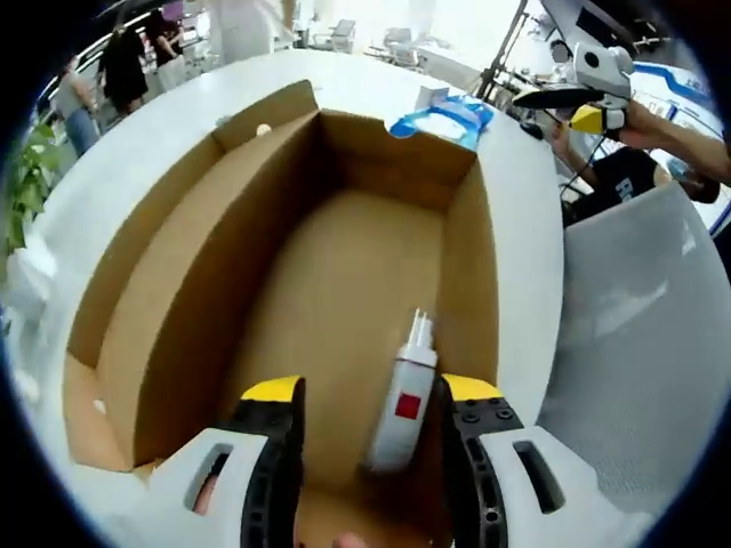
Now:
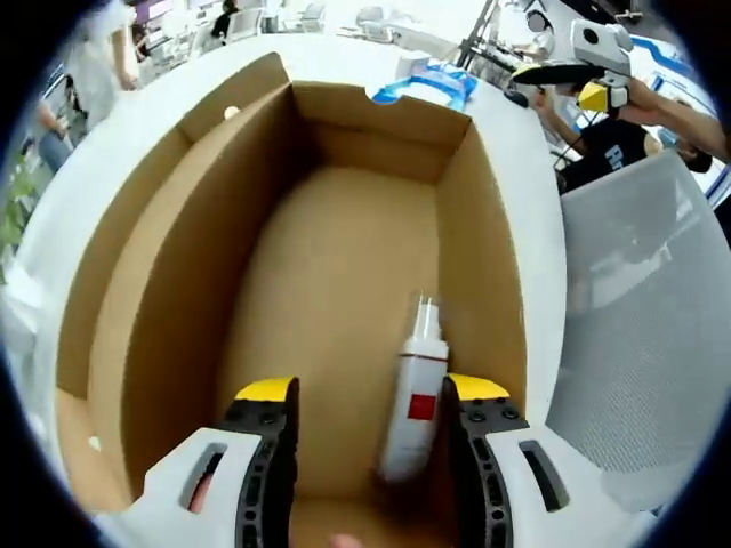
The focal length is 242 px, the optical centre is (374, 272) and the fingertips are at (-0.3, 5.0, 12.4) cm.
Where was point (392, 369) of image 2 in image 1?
[387, 372]
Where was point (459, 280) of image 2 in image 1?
[453, 299]
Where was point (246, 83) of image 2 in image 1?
[278, 105]
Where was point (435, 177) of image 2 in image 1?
[443, 206]
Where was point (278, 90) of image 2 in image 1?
[307, 117]
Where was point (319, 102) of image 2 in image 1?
[343, 130]
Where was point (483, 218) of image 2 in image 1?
[477, 246]
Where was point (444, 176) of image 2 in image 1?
[451, 205]
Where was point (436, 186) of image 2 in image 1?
[444, 214]
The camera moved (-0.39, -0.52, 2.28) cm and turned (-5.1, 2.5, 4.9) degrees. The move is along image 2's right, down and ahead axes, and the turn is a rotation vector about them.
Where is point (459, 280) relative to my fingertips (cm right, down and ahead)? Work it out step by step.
Match in image 1: (453, 299)
Lens distortion: small
Corrected for the turn = (453, 299) rotated by (5.1, -2.5, -4.9) degrees = (442, 271)
Shift in x = 442 - 459 = -17 px
Pixels from centre = 442 - 374 = 68 px
Depth = (focal length * move right - pixels from centre * move ahead) / shift = (242 * (-0.39) - 68 * 2.28) / (-17) = (-94.38 - 155.04) / (-17) = -249.42 / (-17) = 14.7 cm
Right of the camera ≈ 5.4 cm
Down from the camera ≈ 0.5 cm
From the fingertips = (right, down, depth) - fingertips = (5.4, 0.5, 14.7) - (-0.3, 5.0, 12.4) = (5.7, -4.5, 2.3) cm
Would the fingertips close on that exact spot? no
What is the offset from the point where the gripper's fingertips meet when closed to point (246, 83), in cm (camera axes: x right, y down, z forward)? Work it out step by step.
Match in image 1: (278, 105)
Lens distortion: too large to triangulate
Depth by eye ≈ 14.0 cm
Right of the camera ≈ -11.2 cm
Down from the camera ≈ -16.4 cm
From the fingertips = (right, down, depth) - fingertips = (-11.2, -16.4, 14.0) - (-0.3, 5.0, 12.4) = (-10.9, -21.4, 1.6) cm
Would the fingertips close on that exact spot? no
